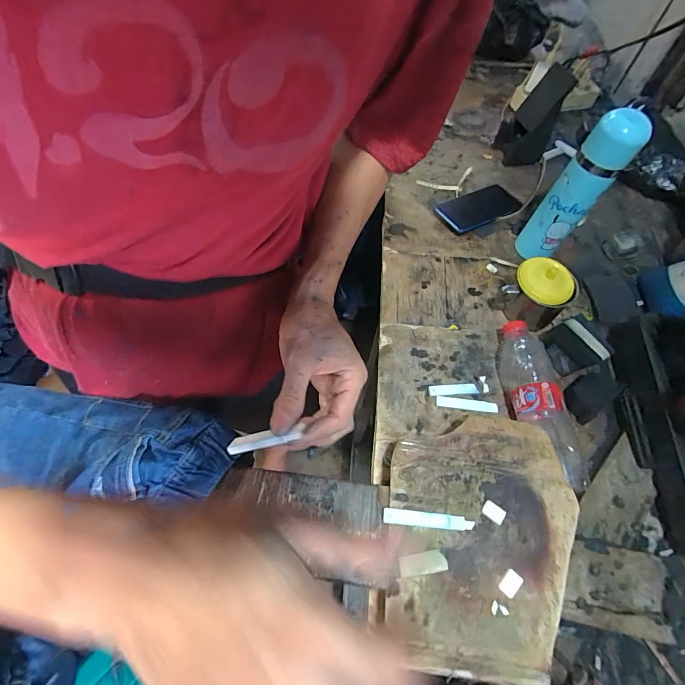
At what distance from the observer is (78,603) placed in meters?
0.16

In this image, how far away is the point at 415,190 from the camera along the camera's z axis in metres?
0.72

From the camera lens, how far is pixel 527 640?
1.172 ft

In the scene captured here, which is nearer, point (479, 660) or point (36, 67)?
point (36, 67)

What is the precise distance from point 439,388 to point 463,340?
92 mm

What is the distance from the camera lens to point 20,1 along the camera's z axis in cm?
15.2

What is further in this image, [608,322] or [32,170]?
[608,322]

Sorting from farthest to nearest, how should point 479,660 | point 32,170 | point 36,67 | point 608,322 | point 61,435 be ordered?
point 608,322
point 61,435
point 479,660
point 32,170
point 36,67

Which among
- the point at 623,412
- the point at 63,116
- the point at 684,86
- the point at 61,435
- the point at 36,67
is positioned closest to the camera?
the point at 36,67

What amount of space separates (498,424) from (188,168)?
1.334 feet

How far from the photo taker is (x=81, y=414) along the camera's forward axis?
448mm

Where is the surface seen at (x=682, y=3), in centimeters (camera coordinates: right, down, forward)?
(69.3, -69.1, 78.2)

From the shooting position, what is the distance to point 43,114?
19.6cm

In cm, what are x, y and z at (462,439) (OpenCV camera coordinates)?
(13.9, 11.3, 44.4)

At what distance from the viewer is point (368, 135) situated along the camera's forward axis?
0.38 meters

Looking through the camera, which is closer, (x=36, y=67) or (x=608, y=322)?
(x=36, y=67)

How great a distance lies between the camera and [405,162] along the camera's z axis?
1.301 ft

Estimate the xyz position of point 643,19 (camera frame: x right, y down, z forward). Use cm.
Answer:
(67.6, -72.6, 86.2)

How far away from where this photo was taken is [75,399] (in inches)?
18.25

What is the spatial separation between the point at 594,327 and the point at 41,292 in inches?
26.88

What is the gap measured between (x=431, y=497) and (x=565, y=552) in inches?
5.49

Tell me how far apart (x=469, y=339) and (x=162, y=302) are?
0.42 m

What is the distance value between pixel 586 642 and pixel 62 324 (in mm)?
617
